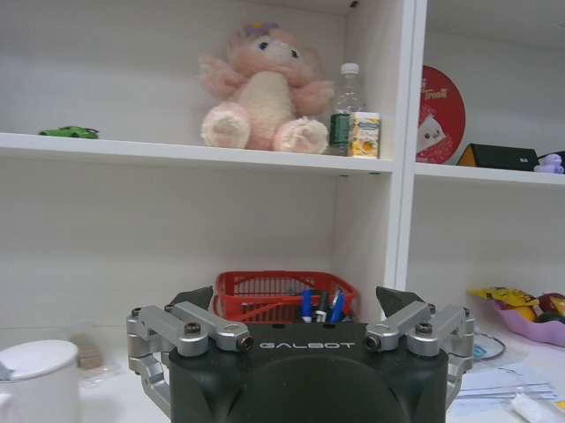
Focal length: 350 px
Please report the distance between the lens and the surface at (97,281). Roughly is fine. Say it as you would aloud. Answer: sixty-eight centimetres
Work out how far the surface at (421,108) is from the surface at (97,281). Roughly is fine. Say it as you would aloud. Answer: seventy-four centimetres
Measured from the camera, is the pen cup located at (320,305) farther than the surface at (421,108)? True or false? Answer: false
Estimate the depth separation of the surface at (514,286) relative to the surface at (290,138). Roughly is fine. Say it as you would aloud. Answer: thirty-five centimetres
